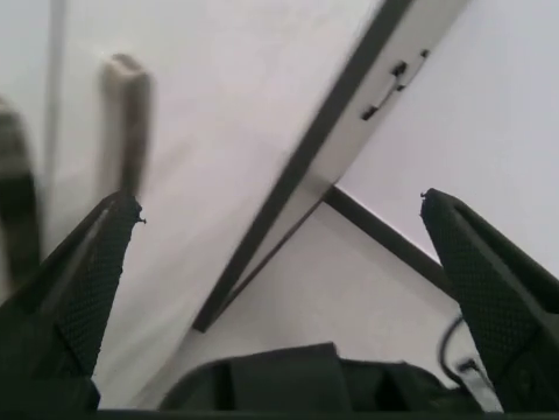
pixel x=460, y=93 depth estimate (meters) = 1.042
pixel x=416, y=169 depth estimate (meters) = 1.164
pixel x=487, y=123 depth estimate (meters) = 1.096
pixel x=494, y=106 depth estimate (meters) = 1.070
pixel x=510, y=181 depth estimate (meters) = 1.131
